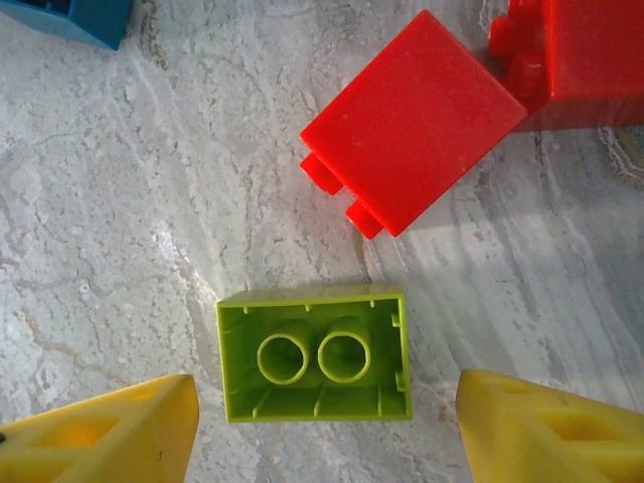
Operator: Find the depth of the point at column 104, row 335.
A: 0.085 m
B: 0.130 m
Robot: B
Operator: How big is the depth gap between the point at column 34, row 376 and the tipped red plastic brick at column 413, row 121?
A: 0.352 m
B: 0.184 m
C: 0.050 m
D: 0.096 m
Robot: C
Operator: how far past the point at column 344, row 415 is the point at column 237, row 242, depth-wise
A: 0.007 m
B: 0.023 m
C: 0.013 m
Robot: B
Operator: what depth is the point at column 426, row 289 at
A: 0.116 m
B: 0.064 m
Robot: A
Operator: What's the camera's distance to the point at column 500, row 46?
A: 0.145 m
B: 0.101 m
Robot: B
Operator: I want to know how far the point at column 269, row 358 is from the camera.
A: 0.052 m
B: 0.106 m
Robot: B
